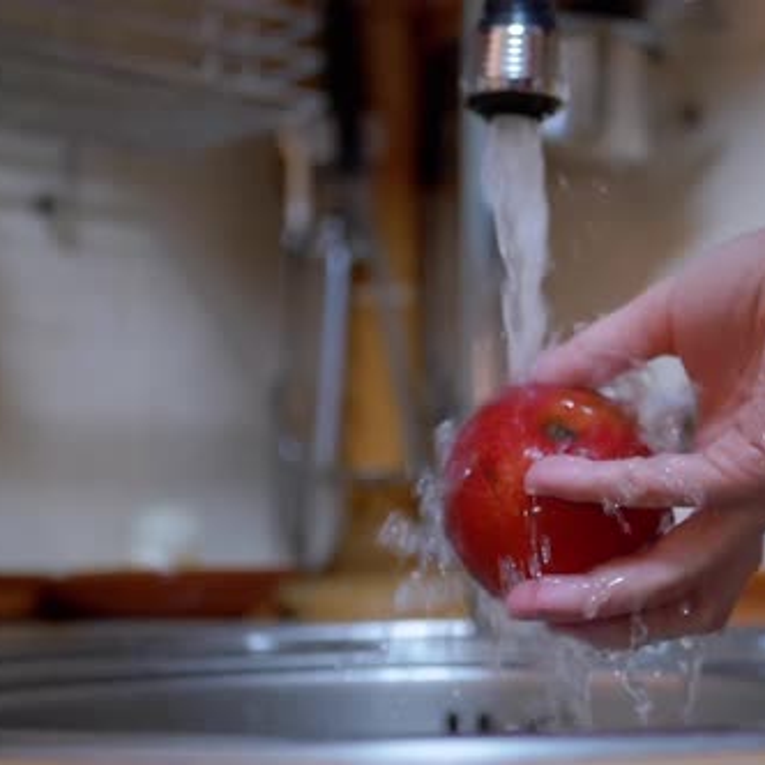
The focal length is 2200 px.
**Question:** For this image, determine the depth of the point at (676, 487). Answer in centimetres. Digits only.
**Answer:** 63.9

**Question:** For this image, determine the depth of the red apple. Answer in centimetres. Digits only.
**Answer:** 68.0

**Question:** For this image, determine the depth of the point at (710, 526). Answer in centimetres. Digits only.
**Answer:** 67.1

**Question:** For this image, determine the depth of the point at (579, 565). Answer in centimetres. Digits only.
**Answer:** 68.0

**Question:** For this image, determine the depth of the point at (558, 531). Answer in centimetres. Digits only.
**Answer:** 67.6

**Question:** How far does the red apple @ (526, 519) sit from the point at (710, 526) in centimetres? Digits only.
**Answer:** 5.7

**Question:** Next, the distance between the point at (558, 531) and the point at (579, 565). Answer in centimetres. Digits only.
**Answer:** 1.4

